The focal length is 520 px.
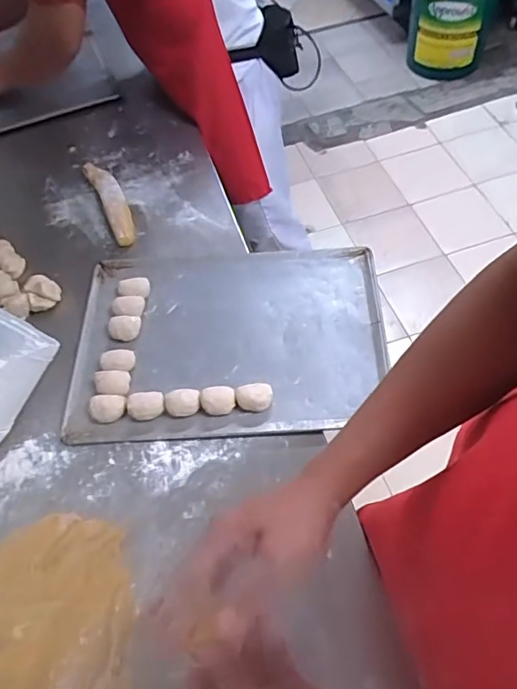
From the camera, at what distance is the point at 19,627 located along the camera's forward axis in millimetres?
547

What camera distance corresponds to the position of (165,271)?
2.905 feet

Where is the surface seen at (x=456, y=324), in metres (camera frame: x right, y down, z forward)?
(0.166, -0.017, 0.431)

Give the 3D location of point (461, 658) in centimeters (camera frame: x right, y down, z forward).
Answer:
(13.4, 20.8, 32.8)

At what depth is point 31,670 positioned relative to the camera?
20.72 inches

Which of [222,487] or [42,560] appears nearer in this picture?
[42,560]

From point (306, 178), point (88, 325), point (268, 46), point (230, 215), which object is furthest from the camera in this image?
point (306, 178)

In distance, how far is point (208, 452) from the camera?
69.8cm

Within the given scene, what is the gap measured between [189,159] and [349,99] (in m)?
1.882

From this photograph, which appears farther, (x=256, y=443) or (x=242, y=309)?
(x=242, y=309)

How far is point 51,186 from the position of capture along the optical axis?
105.7 centimetres

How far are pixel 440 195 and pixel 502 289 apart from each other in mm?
1923

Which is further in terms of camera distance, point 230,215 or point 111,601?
point 230,215

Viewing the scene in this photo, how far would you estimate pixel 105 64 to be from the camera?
133.9 centimetres

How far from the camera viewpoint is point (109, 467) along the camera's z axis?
2.289 ft

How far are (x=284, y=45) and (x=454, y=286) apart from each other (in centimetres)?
118.0

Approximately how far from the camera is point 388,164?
225.2 cm

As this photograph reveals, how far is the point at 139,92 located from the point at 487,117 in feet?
6.016

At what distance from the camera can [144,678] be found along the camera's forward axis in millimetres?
537

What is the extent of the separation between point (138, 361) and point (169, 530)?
0.855 ft

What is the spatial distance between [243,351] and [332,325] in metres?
0.141

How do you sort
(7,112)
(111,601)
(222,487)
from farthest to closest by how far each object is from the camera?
1. (7,112)
2. (222,487)
3. (111,601)

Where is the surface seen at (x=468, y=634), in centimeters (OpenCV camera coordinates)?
(13.3, 18.5, 31.6)
